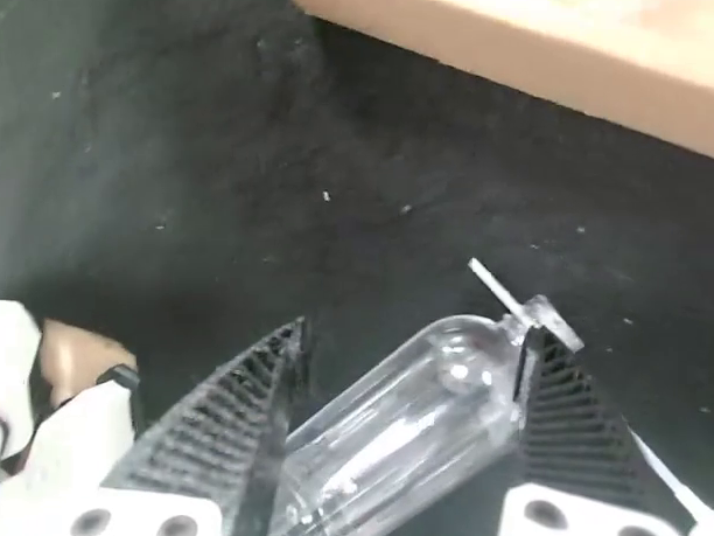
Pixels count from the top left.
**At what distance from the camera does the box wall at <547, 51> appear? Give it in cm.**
12.4 centimeters

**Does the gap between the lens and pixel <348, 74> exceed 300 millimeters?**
nope

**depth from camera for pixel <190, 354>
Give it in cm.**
20.3 centimeters

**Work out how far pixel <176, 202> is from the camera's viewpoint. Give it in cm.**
19.9 centimeters

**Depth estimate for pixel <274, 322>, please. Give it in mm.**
194 millimeters

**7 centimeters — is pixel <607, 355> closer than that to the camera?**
nope

